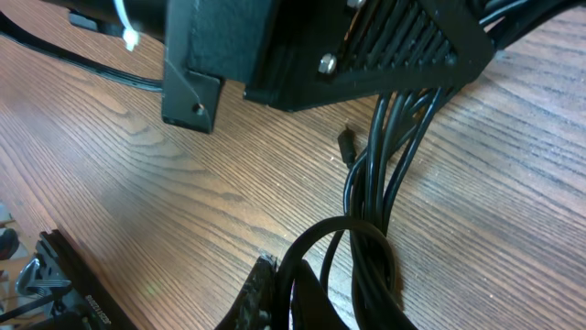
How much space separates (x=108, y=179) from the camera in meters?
0.351

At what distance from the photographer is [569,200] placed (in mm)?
162

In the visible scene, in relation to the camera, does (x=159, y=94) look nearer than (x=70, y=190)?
Yes

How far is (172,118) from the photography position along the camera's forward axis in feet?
0.242

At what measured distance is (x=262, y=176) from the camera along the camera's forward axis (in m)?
0.253

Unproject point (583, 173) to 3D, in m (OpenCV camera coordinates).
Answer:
(0.158, 0.006, 0.159)

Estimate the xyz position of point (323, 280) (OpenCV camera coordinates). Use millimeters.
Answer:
(25, 88, 223)

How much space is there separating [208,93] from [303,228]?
0.591ft

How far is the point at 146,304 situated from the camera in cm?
32.1

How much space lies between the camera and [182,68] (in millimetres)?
66

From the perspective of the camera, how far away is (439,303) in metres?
0.191

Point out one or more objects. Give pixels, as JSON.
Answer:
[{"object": "cables", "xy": [385, 165]}]

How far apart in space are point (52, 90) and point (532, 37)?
53.2cm

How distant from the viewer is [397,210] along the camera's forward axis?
0.203m

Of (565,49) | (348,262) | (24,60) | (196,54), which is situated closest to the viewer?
(196,54)

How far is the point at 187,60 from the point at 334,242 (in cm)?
18.1

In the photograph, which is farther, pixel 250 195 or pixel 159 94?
pixel 159 94

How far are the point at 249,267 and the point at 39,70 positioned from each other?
435mm
